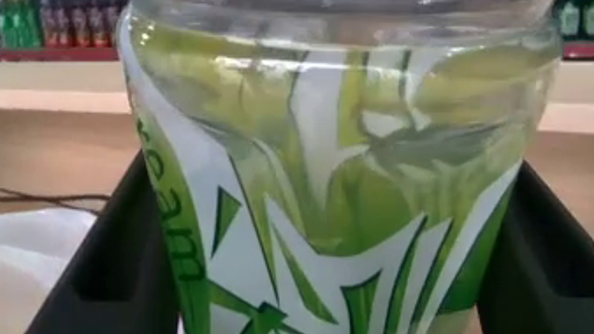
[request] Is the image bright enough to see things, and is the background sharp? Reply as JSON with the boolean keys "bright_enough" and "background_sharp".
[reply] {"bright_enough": true, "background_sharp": false}
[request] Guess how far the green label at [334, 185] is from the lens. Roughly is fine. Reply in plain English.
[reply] The camera is separated from the green label at [334, 185] by 75 mm.
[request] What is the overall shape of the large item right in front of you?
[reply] Round, tapering towards the bottom
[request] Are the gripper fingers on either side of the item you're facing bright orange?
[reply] No, they're black.
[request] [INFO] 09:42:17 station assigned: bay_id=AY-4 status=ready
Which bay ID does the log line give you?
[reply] AY-4
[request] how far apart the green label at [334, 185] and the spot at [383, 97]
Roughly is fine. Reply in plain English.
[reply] The distance separating the green label at [334, 185] and the spot at [383, 97] is roughly 13 mm.
